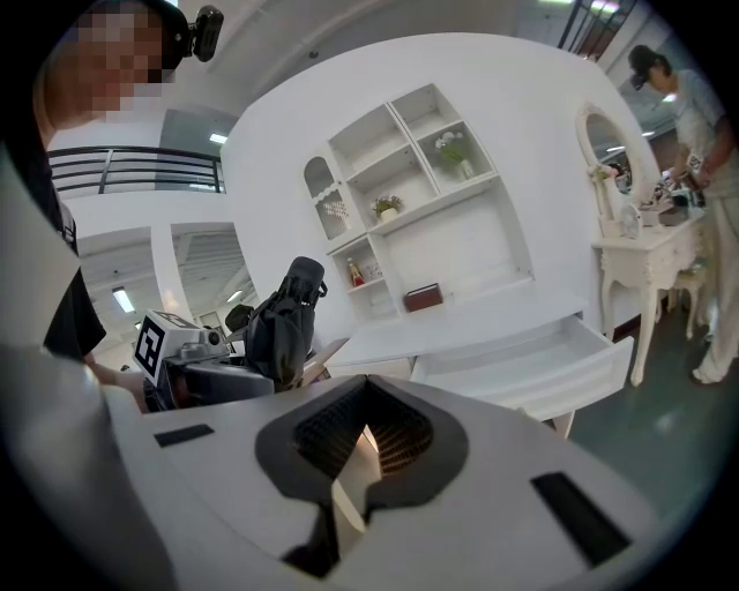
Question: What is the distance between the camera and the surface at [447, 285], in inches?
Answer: Around 40.0 in

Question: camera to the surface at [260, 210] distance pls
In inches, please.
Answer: Around 58.6 in

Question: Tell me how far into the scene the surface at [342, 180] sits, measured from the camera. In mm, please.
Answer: Around 860 mm

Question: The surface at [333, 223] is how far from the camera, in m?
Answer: Around 0.957 m

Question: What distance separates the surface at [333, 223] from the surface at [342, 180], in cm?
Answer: Around 24.6 cm

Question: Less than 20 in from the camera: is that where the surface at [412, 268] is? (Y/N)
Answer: N

